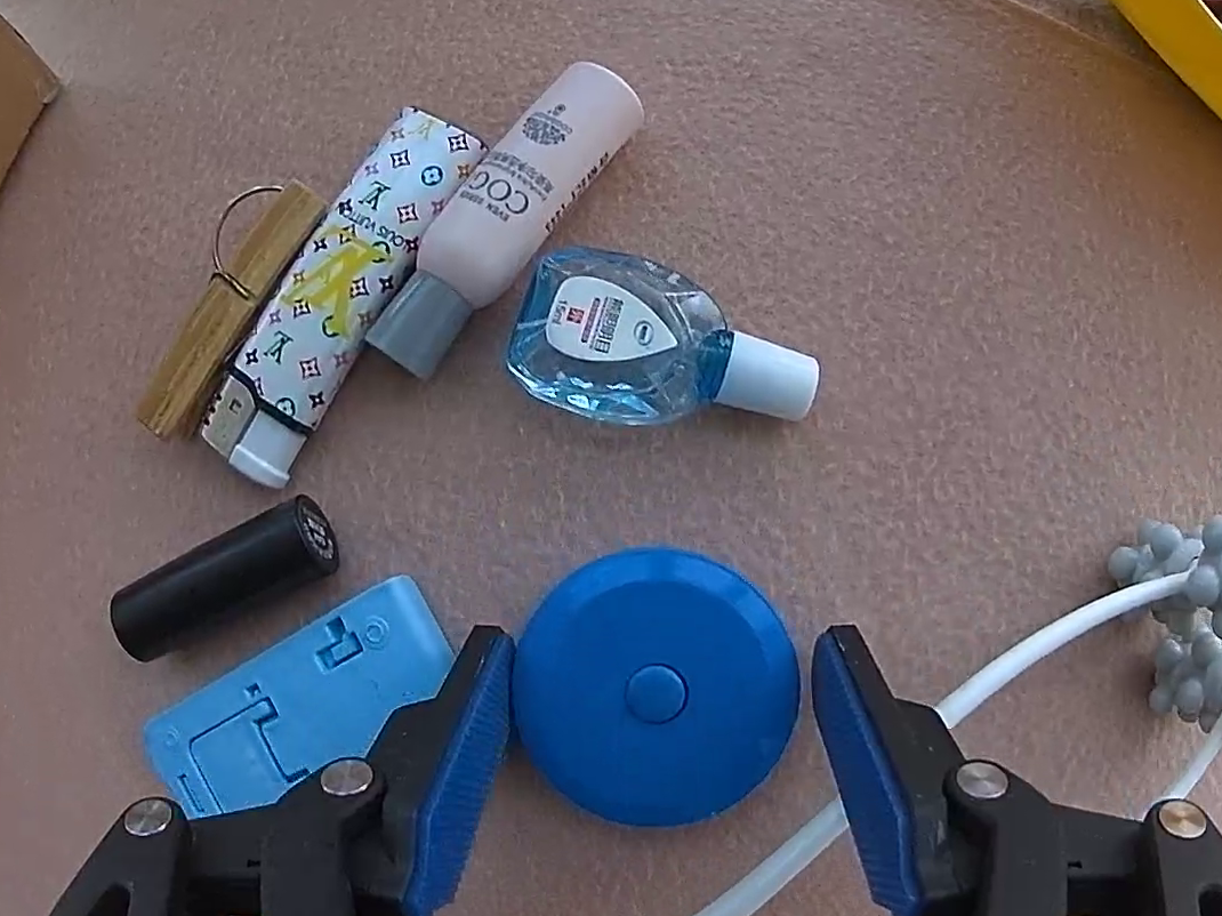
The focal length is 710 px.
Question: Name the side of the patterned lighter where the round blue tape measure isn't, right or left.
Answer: Left

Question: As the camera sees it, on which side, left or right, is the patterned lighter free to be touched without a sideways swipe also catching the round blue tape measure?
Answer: Left

